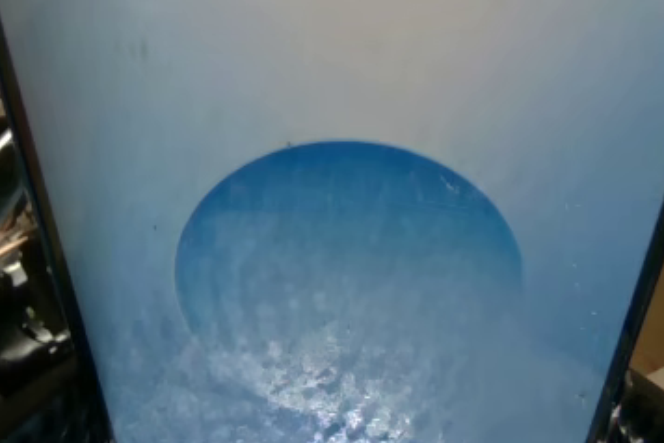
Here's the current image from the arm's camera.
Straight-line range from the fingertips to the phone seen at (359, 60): 5.6 cm.
